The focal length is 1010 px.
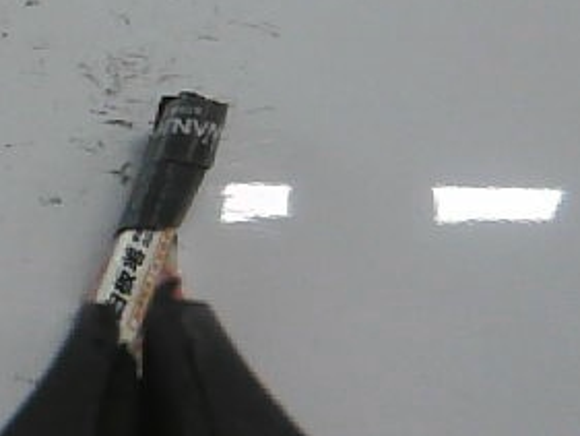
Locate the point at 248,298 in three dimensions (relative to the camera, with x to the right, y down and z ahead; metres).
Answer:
(-0.013, 0.025, 0.324)

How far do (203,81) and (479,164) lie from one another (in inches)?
3.63

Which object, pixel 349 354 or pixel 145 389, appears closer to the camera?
pixel 145 389

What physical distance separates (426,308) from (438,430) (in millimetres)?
37

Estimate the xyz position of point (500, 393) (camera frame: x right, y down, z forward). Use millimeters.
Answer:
(64, 54, 332)

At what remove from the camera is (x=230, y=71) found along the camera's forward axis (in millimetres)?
327

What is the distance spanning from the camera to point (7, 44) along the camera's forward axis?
317 millimetres

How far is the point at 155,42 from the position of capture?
0.324 metres

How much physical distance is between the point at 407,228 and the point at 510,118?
0.160ft

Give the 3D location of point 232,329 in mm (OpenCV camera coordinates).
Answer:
(-18, 35, 323)

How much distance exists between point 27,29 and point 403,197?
0.435 ft

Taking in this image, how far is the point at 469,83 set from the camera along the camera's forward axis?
0.336 m

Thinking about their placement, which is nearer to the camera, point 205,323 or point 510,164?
point 205,323

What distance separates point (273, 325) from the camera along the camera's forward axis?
32.4 centimetres

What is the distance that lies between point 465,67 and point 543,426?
0.114 metres

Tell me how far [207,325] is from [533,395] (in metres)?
0.237

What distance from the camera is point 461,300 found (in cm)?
33.2

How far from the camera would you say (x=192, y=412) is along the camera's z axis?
95 millimetres

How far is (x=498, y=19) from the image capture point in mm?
339

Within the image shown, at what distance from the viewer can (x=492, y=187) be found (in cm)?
33.5

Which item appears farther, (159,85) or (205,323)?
(159,85)
